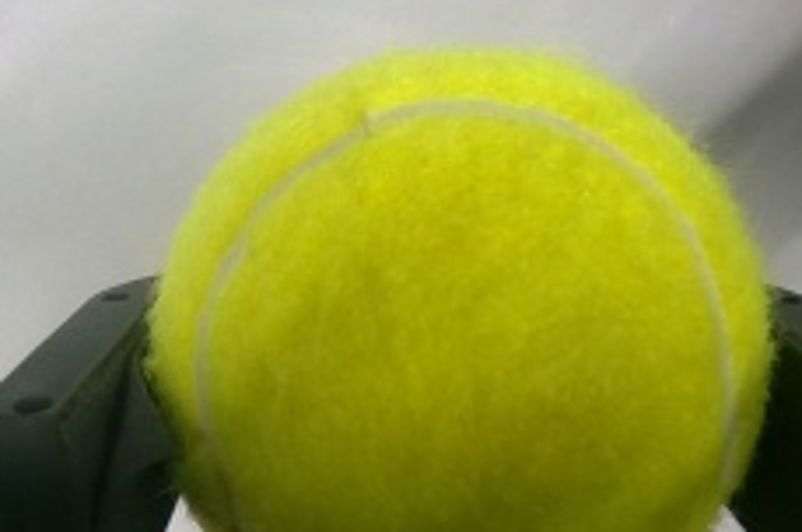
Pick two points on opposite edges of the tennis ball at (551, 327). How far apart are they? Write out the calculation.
True size ~ 6.8 cm
Edge pixels: (176, 430), (761, 271)
Apparent size = sqrt((761 - 176)**2 + (430 - 271)**2) = 606 px
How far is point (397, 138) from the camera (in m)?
0.075
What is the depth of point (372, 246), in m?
0.075
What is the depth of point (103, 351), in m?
0.086
